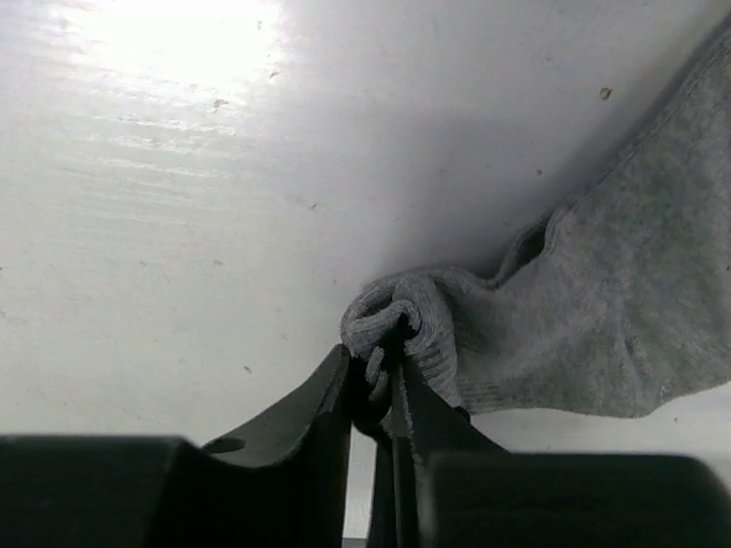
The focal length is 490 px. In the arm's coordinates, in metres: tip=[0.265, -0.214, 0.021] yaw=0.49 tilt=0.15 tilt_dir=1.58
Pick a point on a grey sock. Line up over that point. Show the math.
Grey sock: at (616, 322)
Where the gripper would land: (374, 357)
Gap right in the image ≈ 0.075 m
Gap up in the image ≈ 0.007 m
Image right, in the arm's axes = (cos(yaw), sin(yaw)) = (cos(0.49), sin(0.49)) = (0.882, 0.471)
Image up, in the arm's axes = (-sin(yaw), cos(yaw)) = (-0.471, 0.882)
Move = gap right * image right + gap up * image up = 0.075 * (0.882, 0.471) + 0.007 * (-0.471, 0.882) = (0.063, 0.041) m
New position = tip + move = (0.265, -0.214) + (0.063, 0.041) = (0.328, -0.173) m
Length of the move = sqrt(0.063^2 + 0.041^2) = 0.075 m
Lined up before moving (within 0.02 m)? 0.075 >= 0.02, so no
